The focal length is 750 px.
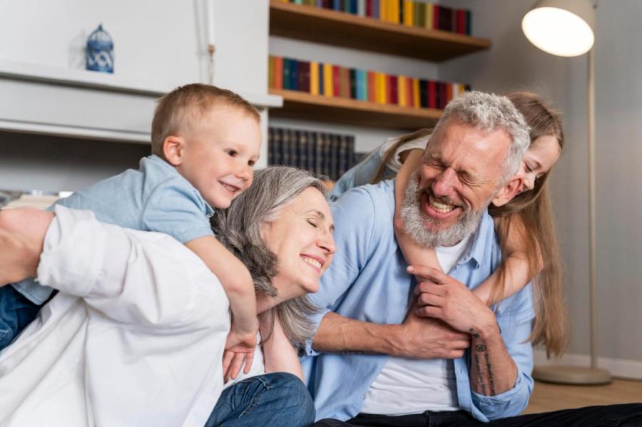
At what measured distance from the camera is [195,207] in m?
1.17

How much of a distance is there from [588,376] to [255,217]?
2723mm

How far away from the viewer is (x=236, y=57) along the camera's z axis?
3385 millimetres

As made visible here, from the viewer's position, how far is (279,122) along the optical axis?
433 cm

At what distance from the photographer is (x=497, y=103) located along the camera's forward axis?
1.64 m

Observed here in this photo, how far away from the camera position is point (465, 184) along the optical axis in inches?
63.4

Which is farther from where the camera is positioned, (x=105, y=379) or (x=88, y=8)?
(x=88, y=8)

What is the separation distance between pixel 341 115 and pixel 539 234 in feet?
8.44

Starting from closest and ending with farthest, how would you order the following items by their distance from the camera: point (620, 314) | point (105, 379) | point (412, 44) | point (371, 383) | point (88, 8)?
1. point (105, 379)
2. point (371, 383)
3. point (88, 8)
4. point (620, 314)
5. point (412, 44)

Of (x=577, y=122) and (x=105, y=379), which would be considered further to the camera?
(x=577, y=122)

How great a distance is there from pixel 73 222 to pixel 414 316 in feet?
2.82

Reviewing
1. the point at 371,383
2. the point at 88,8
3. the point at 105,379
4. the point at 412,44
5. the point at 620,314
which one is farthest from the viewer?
the point at 412,44

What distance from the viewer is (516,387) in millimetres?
1608

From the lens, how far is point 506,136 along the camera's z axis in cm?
163

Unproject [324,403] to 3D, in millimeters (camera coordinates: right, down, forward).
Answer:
(7, 400, 1577)

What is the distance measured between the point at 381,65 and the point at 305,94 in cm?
94

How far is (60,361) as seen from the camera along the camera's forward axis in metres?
0.95

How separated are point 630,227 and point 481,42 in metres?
1.47

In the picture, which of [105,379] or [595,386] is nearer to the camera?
[105,379]

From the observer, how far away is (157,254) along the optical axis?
935 mm

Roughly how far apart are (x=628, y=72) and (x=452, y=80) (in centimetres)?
128

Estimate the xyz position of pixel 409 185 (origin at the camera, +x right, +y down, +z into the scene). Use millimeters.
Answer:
(194, -61, 1649)

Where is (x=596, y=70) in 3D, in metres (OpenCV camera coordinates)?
(1.45, -0.75, 3.95)
